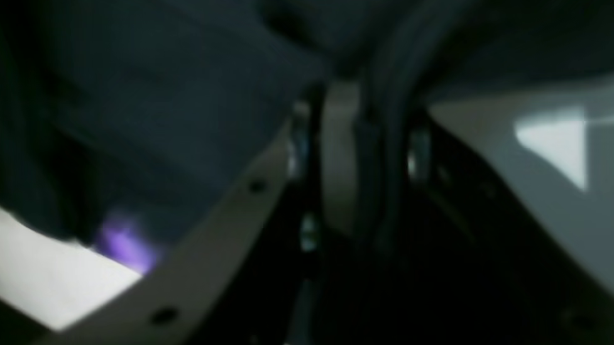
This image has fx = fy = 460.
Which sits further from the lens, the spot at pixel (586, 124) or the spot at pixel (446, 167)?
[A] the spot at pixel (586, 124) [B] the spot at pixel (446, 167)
[A]
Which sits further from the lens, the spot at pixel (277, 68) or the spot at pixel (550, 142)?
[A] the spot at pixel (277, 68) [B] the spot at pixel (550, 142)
[A]
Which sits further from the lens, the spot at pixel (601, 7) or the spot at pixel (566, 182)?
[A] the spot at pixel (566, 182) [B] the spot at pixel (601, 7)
[A]
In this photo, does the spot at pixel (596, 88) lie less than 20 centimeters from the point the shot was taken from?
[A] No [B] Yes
[B]
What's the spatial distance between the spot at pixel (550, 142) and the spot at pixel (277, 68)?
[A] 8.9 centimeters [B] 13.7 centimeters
[A]
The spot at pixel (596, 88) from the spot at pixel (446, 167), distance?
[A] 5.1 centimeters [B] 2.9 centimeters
[A]
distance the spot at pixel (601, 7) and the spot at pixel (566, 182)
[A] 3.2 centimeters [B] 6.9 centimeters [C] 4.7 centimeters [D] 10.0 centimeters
[C]
